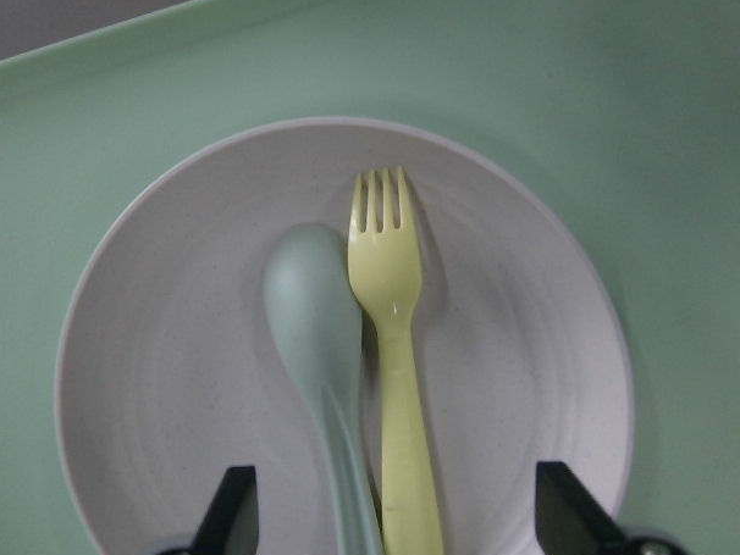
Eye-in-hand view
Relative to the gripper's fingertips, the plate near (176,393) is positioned 8 cm left, 1 cm up and 6 cm forward.
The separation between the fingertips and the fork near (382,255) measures 8 cm.
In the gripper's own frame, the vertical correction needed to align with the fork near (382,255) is 6 cm up.
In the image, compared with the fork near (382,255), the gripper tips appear lower.
